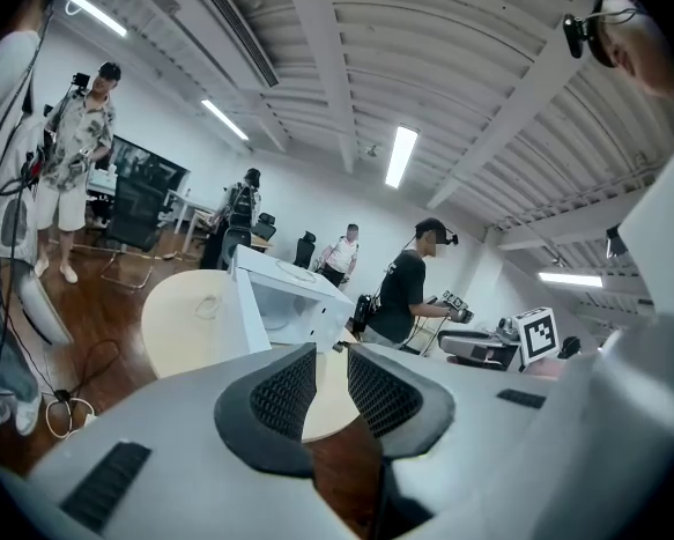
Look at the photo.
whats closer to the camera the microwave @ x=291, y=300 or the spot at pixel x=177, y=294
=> the spot at pixel x=177, y=294
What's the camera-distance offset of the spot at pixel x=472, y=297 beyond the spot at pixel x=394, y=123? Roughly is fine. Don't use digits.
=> three feet
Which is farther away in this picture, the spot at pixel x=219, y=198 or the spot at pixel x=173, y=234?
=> the spot at pixel x=219, y=198
